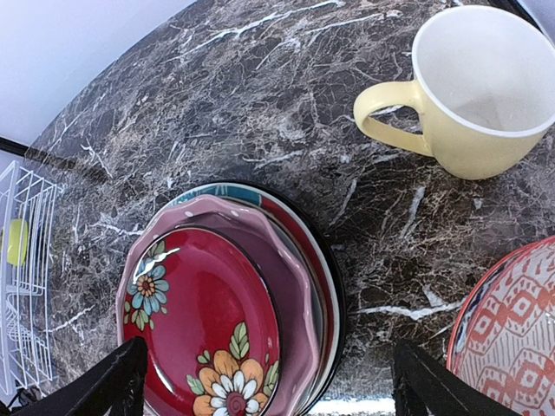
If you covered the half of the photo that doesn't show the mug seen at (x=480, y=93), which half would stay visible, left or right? right
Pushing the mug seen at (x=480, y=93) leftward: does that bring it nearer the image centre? yes
